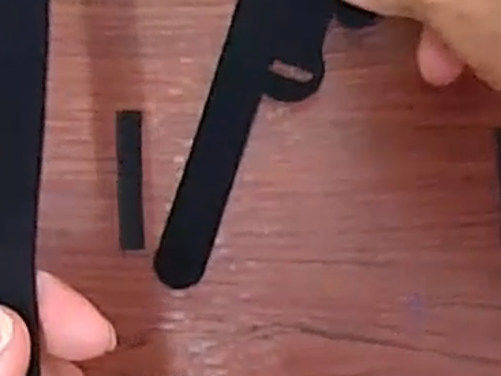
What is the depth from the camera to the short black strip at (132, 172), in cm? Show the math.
Opposite edges: (128, 109), (131, 253)
Actual size across the view ~ 5.6 cm
Size in pixels = sqrt((131 - 128)**2 + (253 - 109)**2) = 144 px
Focal length ~ 820 px
Distance = focal length * actual size / size in pixels = 820 * 5.6 / 144 = 31.9 cm
